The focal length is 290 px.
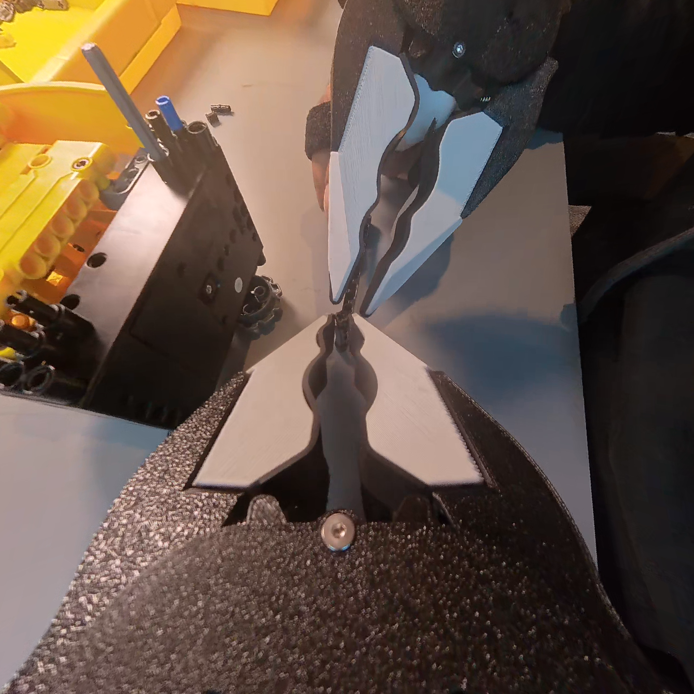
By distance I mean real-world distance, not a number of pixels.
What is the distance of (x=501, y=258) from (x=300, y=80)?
0.245 metres

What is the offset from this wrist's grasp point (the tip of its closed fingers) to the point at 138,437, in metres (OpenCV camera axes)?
(-0.120, 0.067, 0.015)

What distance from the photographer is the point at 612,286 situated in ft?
0.573

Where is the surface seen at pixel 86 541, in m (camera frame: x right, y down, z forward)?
(-0.135, 0.101, 0.151)

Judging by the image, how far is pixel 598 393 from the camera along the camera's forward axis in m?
0.169

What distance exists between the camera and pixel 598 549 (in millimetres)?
154

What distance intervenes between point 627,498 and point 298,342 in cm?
17.6

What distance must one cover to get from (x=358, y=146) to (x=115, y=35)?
0.839 feet

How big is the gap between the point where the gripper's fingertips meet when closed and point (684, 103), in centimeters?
30.4

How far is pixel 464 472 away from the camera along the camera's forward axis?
0.217ft

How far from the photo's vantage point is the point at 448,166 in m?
0.131

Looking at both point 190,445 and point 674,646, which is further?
point 674,646

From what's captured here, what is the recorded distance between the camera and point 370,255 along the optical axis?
20.6 cm

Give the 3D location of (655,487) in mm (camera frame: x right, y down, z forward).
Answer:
(141, 64, 133)

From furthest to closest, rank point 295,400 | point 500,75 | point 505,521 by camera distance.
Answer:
point 500,75 → point 295,400 → point 505,521

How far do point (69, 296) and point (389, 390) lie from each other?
10.1 cm

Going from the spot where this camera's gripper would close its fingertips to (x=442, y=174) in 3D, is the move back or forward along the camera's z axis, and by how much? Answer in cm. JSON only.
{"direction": "back", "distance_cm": 2.2}

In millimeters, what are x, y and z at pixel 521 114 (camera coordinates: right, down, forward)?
(77, -103, 129)

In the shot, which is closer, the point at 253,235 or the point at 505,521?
the point at 505,521

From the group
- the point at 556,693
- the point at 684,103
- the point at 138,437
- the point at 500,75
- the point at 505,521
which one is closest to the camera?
the point at 556,693

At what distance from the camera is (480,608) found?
0.043 metres

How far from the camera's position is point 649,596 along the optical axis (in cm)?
13.0

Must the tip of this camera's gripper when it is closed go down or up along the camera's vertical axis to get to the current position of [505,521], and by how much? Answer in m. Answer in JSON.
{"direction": "down", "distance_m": 0.049}

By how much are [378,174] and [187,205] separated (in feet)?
0.258

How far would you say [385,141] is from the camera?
0.124m

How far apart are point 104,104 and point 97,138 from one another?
1.7cm

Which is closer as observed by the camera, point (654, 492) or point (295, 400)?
point (295, 400)
